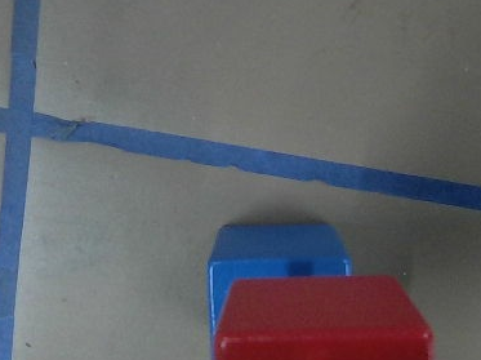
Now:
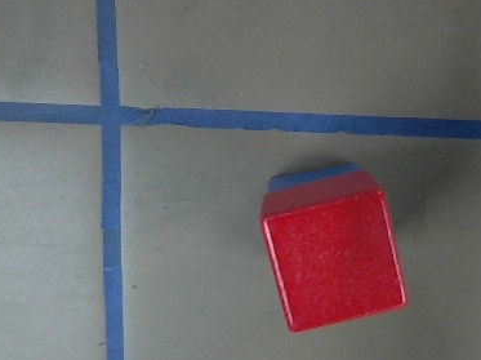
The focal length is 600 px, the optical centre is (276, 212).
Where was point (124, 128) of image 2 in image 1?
[36, 141]
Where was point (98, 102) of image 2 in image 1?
[5, 104]
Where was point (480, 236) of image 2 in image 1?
[472, 330]
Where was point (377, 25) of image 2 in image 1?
[377, 52]
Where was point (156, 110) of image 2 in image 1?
[81, 123]
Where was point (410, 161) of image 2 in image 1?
[398, 228]
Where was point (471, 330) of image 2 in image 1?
out of view
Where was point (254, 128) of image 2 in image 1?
[206, 162]
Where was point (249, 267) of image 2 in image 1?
[179, 336]
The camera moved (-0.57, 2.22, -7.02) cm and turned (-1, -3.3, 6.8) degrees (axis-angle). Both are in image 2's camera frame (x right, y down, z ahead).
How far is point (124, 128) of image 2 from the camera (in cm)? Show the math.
Match in image 1: (36, 141)
Lens distortion: small
Without the rotation = (36, 141) rotated by (1, 3.3, -6.8) degrees = (68, 158)
Disparity in x = 68 - 124 = -56 px
Pixels from centre = 68 - 276 = -208 px
Depth = (focal length · move right - pixels from centre · move ahead) / disparity = (600 · (-0.57) - (-208) · (-7.02)) / (-56) = (-342 - 1460.16) / (-56) = -1802.16 / (-56) = 32.2 cm
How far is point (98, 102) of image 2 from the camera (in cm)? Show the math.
Match in image 1: (5, 104)
Lens distortion: small
Without the rotation = (5, 104) rotated by (1, 3.3, -6.8) degrees = (34, 126)
Disparity in x = 34 - 98 = -64 px
Pixels from centre = 34 - 276 = -242 px
Depth = (focal length · move right - pixels from centre · move ahead) / disparity = (600 · (-0.57) - (-242) · (-7.02)) / (-64) = (-342 - 1698.84) / (-64) = -2040.84 / (-64) = 31.9 cm
